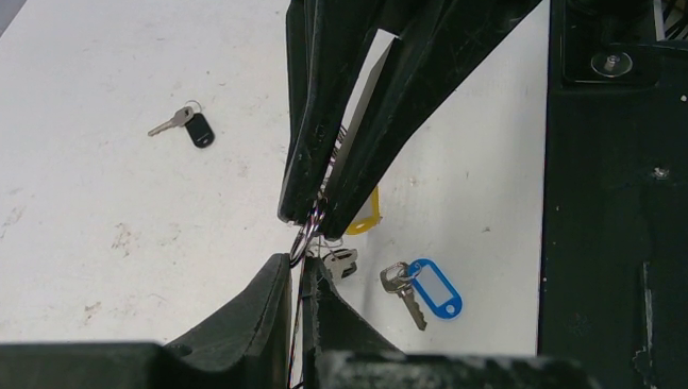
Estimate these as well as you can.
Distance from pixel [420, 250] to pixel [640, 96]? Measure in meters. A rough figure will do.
0.22 m
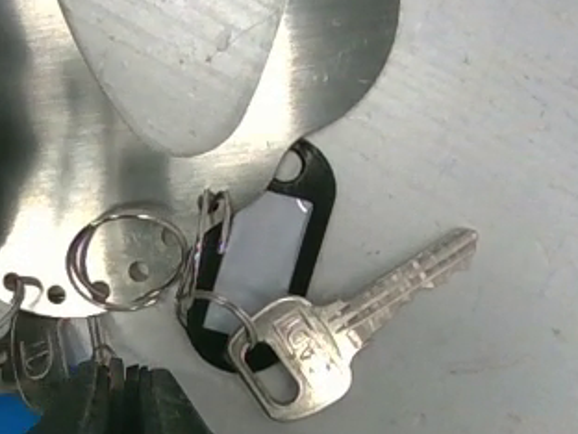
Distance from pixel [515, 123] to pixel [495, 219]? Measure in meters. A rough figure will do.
0.02 m
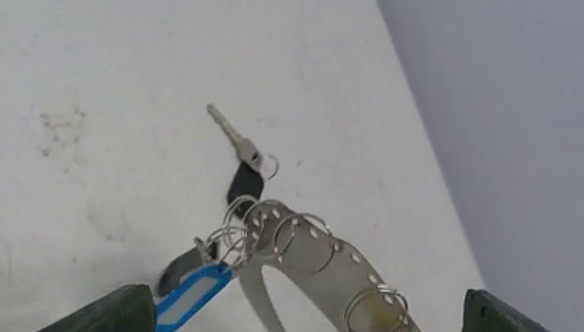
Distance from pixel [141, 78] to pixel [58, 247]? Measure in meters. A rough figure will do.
0.13 m
